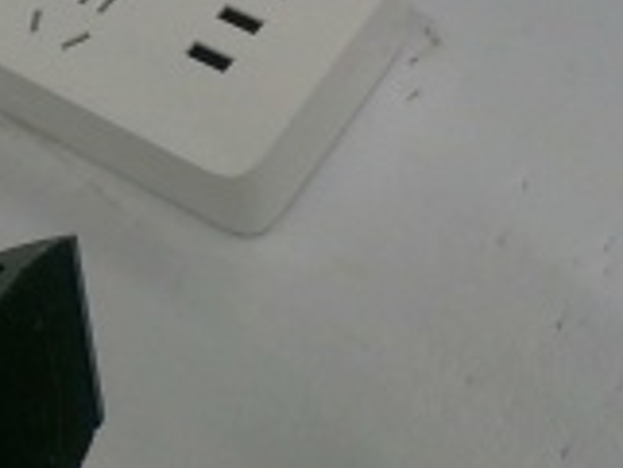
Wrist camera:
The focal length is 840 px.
Q1. Estimate the distance that separates the surface at <605, 125> and the surface at <292, 315>. Answer in mm.
A1. 105

Q2. Point to the strip.
A2. <75, 17>

Q3. Looking at this photo, what's the depth of the surface at <102, 141> (mm)?
A3. 228

